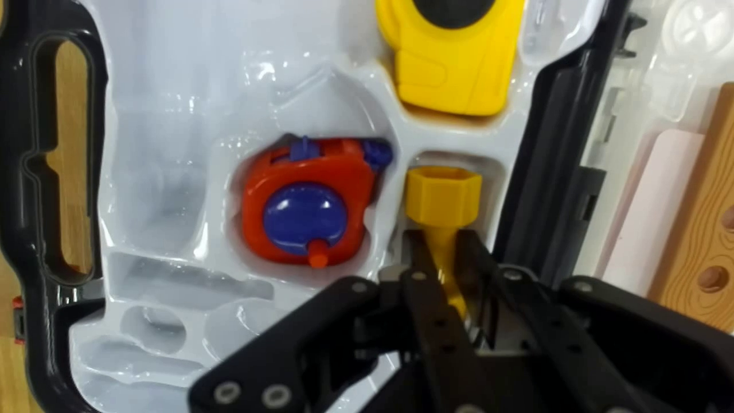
> Pick the nearer of the yellow tape measure seen at (453, 74) and the spot at pixel (573, 323).
The spot at pixel (573, 323).
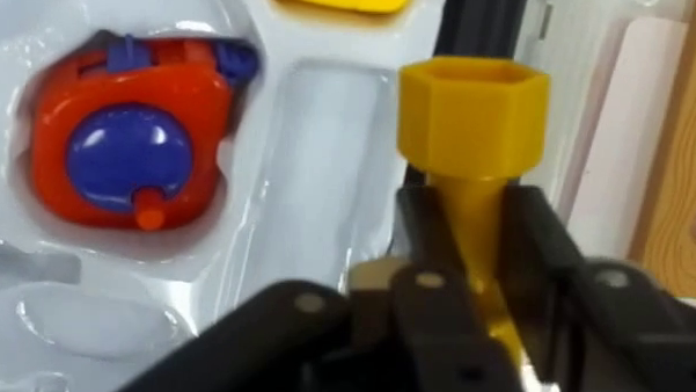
> Pick the nearer of the spot at pixel (21, 182) and the spot at pixel (675, 27).
The spot at pixel (21, 182).
